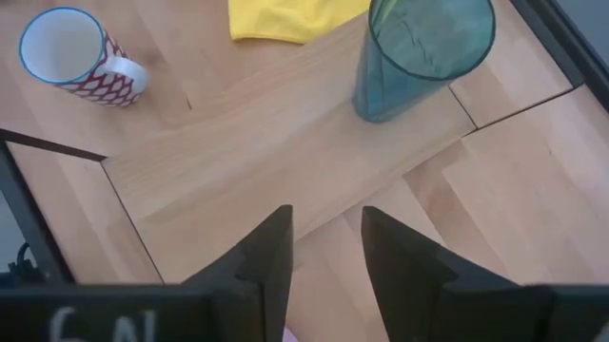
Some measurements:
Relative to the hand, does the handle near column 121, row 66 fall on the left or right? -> left
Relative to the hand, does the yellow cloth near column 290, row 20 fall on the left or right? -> left
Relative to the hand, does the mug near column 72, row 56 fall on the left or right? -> left
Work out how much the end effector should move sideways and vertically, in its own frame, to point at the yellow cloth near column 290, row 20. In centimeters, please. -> 3.0 centimeters left and 10.2 centimeters up
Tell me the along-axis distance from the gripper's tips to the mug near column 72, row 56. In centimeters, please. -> 23.5 centimeters
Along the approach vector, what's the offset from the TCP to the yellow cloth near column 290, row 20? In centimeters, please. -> 36.4 centimeters
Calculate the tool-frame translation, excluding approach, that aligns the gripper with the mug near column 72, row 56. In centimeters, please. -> 24.6 centimeters left and 5.7 centimeters up
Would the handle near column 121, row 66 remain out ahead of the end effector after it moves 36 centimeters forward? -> nope
